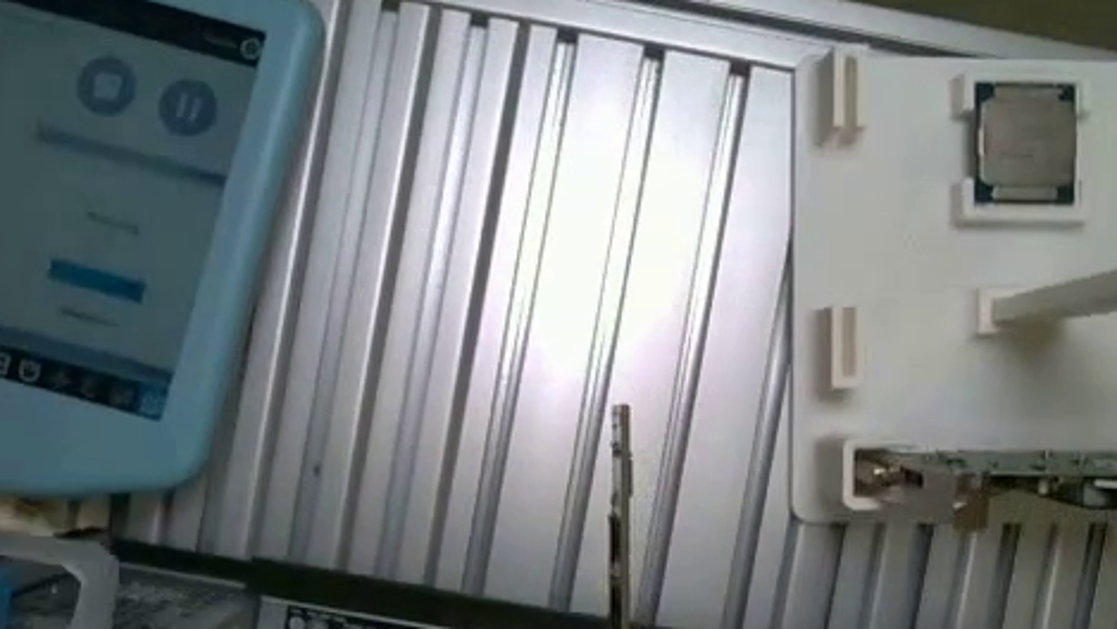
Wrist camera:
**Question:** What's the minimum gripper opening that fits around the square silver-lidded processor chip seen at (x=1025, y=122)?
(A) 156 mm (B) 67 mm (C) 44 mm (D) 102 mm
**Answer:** C

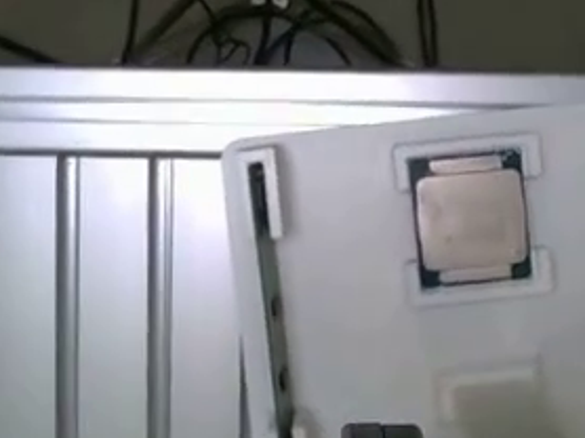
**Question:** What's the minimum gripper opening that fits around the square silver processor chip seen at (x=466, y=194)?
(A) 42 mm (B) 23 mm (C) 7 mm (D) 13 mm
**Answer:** A

